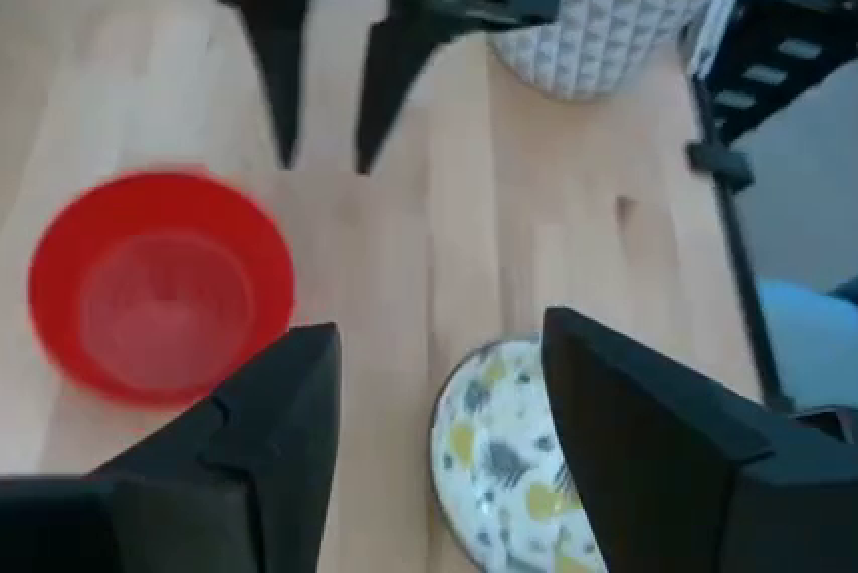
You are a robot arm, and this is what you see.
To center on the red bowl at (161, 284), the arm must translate left.
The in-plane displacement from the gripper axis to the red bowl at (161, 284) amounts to 12.1cm to the left and 9.2cm down.
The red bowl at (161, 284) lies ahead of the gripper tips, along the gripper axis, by 20.8cm.
